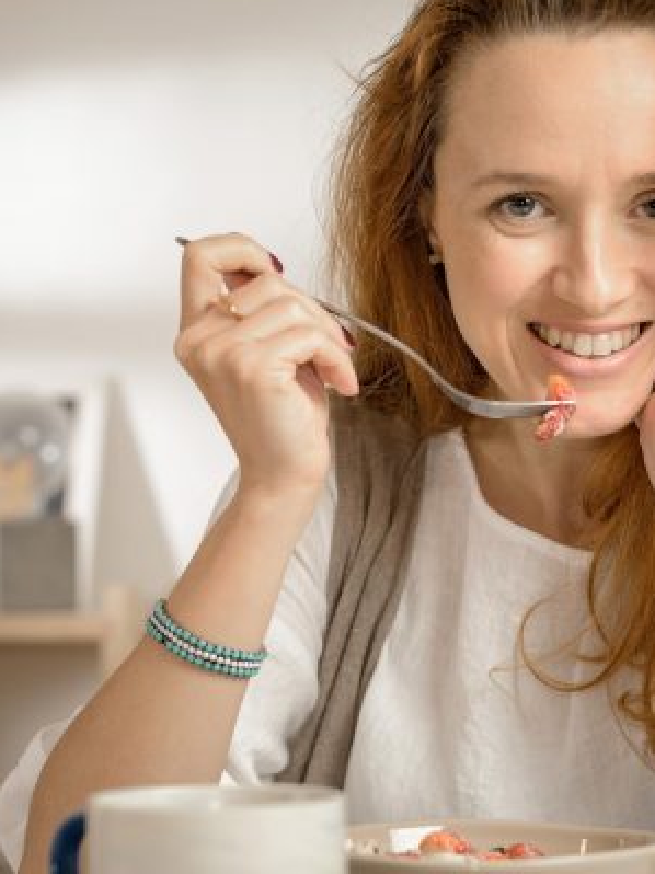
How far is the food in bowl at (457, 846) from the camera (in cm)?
85.4
